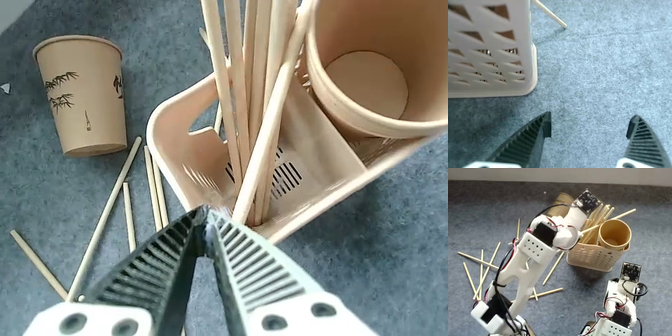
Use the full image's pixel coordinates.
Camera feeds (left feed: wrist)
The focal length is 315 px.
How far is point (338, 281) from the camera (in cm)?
26.6
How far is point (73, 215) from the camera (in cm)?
30.5
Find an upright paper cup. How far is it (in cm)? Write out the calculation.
Pixel: (82, 94)
Opposite edges: (76, 35), (83, 155)
Apparent size = sqrt((83 - 76)^2 + (155 - 35)^2) = 120 px
Actual size: about 10.1 cm
Distance = focal length * actual size / apparent size = 315 * 10.1 / 120 = 26.5 cm
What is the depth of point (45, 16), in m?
0.344
